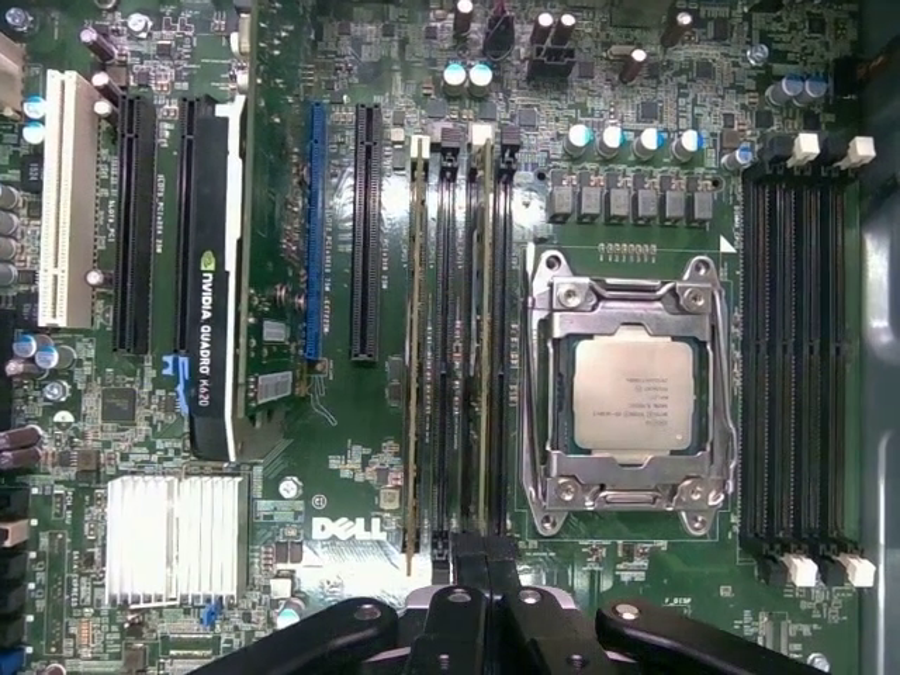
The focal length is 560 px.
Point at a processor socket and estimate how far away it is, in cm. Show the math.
Location: (630, 386)
Edge pixels: (627, 279), (627, 509)
Apparent span = 509 - 279 = 230 px
Real span ~ 8.3 cm
Depth = focal length * real span / apparent span = 560 * 8.3 / 230 = 20.2 cm
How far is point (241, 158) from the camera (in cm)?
13.1
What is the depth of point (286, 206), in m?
0.158
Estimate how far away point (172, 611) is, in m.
0.195
